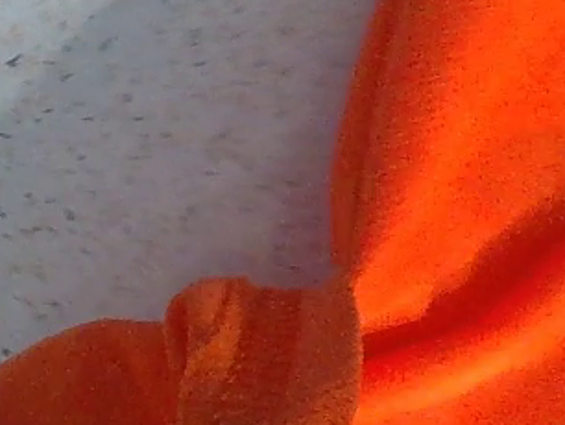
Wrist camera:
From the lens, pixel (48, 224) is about 21.6cm away.
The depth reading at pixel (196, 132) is 22.3cm.
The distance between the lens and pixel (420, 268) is 20.6cm.
